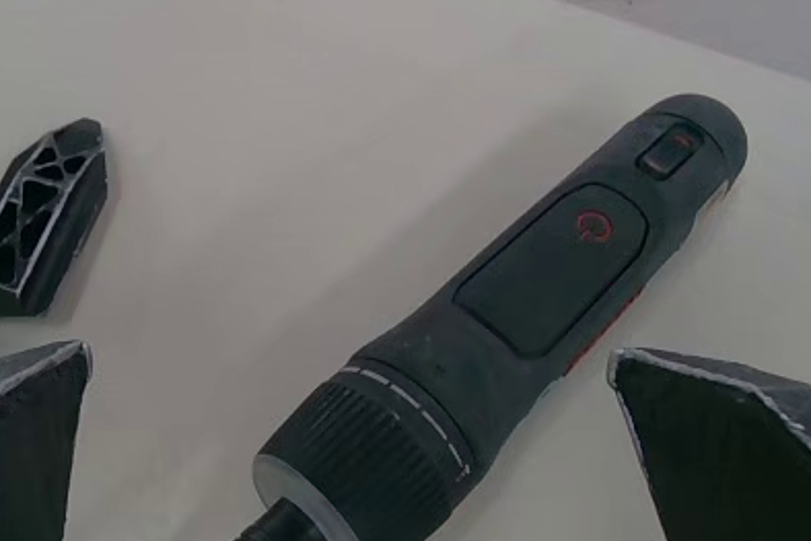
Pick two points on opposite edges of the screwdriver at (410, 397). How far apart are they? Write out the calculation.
Real size ≈ 3.8 cm
Opposite edges: (359, 349), (487, 469)
Size in the image = √((487 - 359)² + (469 - 349)²) = 175 px
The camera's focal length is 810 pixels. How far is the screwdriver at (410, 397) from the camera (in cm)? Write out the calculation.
Depth = focal length · real size / size in the image = 810 · 3.8 / 175 = 17.6 cm
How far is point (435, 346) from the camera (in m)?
0.18
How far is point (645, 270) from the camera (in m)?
0.20
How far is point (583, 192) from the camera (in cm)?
21.3
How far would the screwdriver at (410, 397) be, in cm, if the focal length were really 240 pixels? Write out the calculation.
Depth = focal length · real size / size in the image = 240 · 3.8 / 175 = 5.2 cm
